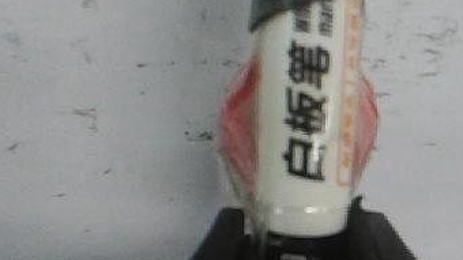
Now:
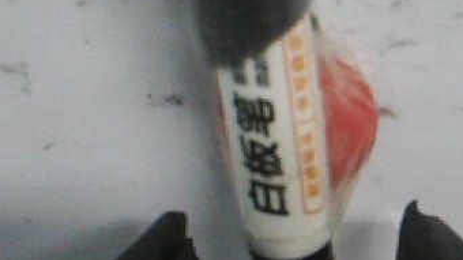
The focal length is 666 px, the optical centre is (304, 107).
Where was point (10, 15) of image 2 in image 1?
[86, 73]
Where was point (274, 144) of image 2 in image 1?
moved
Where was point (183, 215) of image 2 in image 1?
moved
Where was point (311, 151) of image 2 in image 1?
moved
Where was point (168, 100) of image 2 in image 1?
[201, 136]
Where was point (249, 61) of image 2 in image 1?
moved
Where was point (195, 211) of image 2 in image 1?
hidden
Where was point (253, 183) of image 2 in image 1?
moved
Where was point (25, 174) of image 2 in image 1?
[88, 194]
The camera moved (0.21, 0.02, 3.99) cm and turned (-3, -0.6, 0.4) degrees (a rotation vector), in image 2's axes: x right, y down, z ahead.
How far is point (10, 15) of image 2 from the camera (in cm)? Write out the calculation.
Same point in image 1: (86, 73)
Lens distortion: small
Without the rotation = (86, 73) rotated by (3, 0.6, -0.4) degrees = (92, 40)
Shift in x = 92 - 10 = 82 px
Pixels from centre = 92 - 304 = -212 px
Depth = (focal length × move right - pixels from centre × move ahead) / shift = (666 × 0.21 - (-212) × 3.99) / 82 = (139.86 - (-845.88)) / 82 = 985.74 / 82 = 12.0 cm
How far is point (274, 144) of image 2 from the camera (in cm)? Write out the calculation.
Same point in image 1: it moved, so can't triangulate
Depth ≈ 10.1 cm
